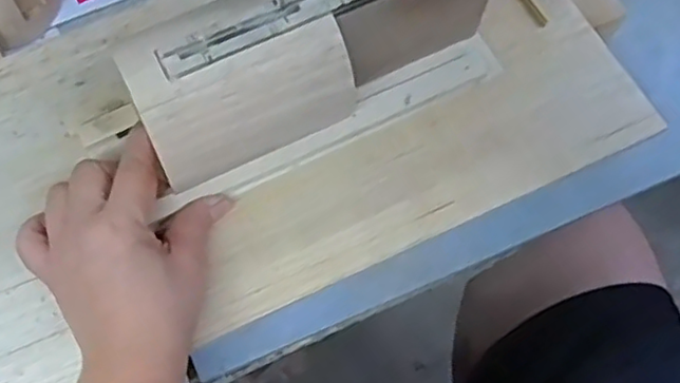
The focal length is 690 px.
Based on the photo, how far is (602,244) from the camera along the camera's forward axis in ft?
1.869

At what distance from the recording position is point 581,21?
435 mm

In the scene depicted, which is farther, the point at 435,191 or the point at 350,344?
the point at 350,344

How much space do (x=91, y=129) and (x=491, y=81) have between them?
22.6 cm

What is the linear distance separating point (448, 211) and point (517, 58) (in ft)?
0.340

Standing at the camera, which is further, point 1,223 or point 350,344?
point 350,344

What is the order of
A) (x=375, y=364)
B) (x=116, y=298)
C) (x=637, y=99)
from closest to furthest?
(x=116, y=298) → (x=637, y=99) → (x=375, y=364)

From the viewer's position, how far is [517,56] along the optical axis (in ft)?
1.370

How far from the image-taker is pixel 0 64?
402mm

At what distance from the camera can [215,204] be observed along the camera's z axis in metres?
0.357

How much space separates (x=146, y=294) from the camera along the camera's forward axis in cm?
30.2

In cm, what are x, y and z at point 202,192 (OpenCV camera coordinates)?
(-7.4, 0.1, 36.3)

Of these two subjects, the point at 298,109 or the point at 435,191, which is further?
the point at 435,191

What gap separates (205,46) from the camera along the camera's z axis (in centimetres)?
31.0

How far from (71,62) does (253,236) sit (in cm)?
15.9

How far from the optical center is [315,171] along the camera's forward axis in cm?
38.2

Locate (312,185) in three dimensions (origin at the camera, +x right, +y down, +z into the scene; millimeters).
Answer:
(-16, -3, 381)

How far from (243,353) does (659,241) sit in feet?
3.333

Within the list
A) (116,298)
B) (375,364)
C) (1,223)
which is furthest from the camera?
(375,364)

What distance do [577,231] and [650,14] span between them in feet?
0.572

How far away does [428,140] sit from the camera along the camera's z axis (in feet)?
1.298

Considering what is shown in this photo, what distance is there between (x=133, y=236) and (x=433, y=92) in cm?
18.7

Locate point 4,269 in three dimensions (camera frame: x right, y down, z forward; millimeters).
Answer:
(-182, 42, 353)
